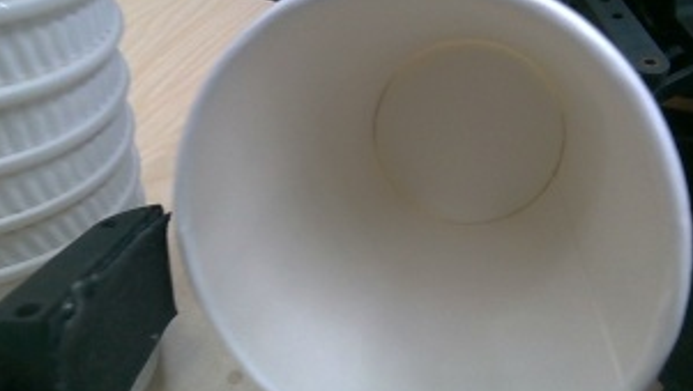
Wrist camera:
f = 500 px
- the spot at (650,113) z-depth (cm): 6.4
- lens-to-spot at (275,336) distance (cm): 9.9
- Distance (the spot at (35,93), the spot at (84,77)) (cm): 1.2
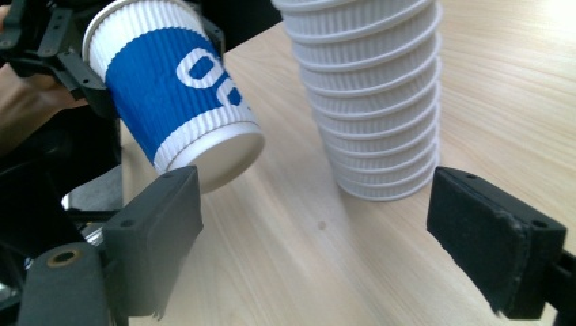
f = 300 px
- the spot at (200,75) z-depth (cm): 15.0
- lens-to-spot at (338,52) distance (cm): 13.4
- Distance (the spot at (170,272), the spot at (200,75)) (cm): 10.5
